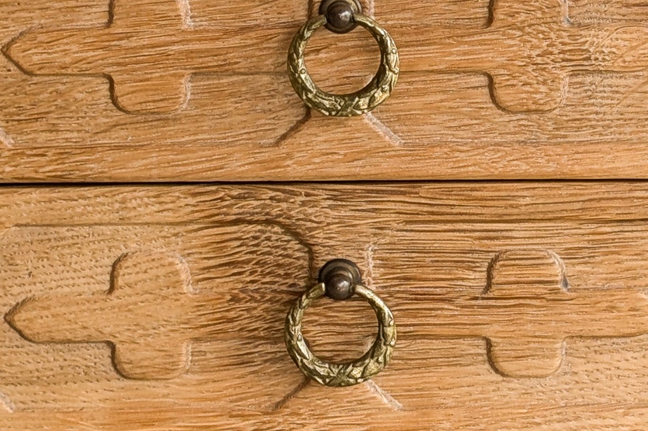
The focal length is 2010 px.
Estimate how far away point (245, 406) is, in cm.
97.7
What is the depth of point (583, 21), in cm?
96.5
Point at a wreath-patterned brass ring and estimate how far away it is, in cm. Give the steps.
Location: (341, 290)
Edge pixels: (335, 260), (344, 385)
Size in the image = √((344 - 335)² + (385 - 260)²) = 125 px
Real size ≈ 6.0 cm
Depth = focal length × real size / size in the image = 2010 × 6.0 / 125 = 96.5 cm
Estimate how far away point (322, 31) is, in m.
0.97
